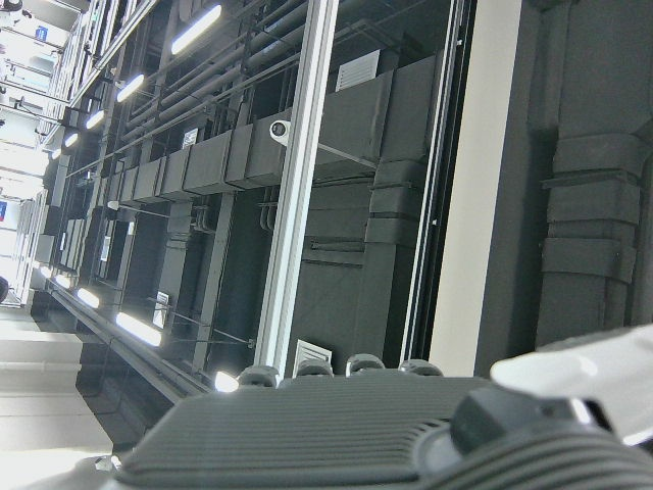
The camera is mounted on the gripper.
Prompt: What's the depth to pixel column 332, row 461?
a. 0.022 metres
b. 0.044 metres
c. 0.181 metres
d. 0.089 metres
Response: d.

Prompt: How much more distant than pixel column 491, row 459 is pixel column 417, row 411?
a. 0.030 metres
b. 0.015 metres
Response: a.

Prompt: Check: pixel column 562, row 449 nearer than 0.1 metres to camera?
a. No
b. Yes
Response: b.

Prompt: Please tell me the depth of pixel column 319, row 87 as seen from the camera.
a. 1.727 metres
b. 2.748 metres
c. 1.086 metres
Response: c.

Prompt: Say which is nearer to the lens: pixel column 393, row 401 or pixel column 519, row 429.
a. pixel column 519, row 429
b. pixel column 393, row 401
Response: a.

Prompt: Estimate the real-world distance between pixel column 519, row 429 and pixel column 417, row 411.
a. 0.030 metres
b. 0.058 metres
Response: a.

